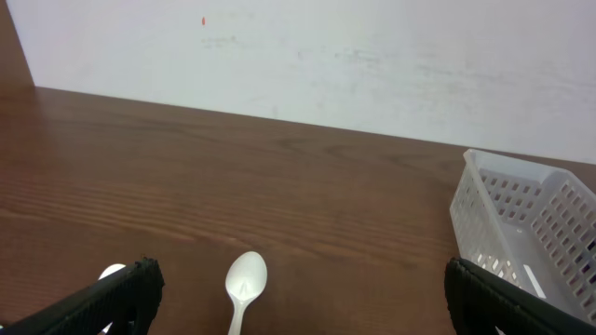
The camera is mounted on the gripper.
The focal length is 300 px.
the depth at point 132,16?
Close to 0.520 metres.

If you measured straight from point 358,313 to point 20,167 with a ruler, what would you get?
They're about 0.446 metres apart.

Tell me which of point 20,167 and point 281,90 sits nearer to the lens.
Point 20,167.

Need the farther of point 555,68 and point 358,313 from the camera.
Point 555,68, by depth.

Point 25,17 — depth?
Approximately 0.529 metres.

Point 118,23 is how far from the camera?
Maybe 0.527 metres.

